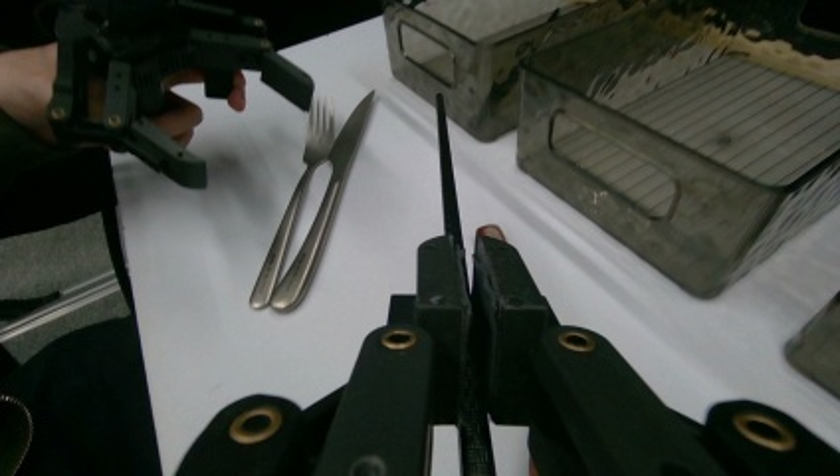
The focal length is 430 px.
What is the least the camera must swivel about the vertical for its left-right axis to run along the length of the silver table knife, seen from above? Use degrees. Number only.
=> 82
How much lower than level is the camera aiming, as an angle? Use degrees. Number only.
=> 47
